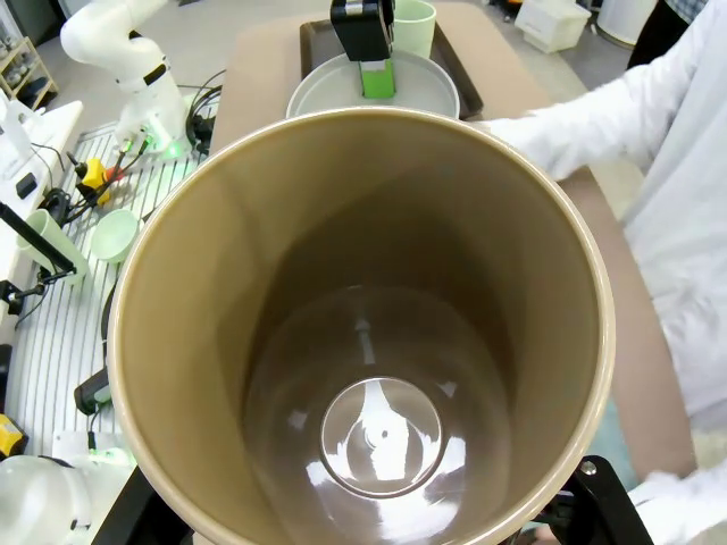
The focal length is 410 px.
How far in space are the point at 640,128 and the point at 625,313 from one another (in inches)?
9.54

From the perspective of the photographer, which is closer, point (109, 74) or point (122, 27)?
point (122, 27)

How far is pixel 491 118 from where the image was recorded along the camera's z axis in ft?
2.019

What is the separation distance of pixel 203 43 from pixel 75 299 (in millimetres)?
2507

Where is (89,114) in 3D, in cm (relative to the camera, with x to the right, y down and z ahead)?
(-188.3, -112.8, 215.9)

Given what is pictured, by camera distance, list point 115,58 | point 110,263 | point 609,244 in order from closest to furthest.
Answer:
point 609,244, point 115,58, point 110,263

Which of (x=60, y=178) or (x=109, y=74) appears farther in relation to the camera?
(x=109, y=74)

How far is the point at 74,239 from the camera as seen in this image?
2.415 feet

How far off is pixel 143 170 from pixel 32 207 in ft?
0.989

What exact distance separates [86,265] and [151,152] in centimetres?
29.4

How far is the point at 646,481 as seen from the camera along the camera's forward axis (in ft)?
1.072

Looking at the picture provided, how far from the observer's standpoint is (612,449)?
1.227 ft

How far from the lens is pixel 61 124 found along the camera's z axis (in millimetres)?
860

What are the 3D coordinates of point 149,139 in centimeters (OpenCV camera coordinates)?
(-48.8, -31.7, 78.8)

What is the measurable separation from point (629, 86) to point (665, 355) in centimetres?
35.0

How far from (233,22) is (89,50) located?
2.604 meters

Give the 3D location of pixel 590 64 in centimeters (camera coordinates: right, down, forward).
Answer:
(139.0, -137.2, 208.5)

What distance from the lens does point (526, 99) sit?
640 mm

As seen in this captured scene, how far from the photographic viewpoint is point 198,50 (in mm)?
2370

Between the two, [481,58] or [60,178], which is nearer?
[481,58]

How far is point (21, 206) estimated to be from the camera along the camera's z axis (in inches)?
28.33

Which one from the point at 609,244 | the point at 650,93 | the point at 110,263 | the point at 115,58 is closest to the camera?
the point at 650,93

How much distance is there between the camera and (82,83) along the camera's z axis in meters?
2.389
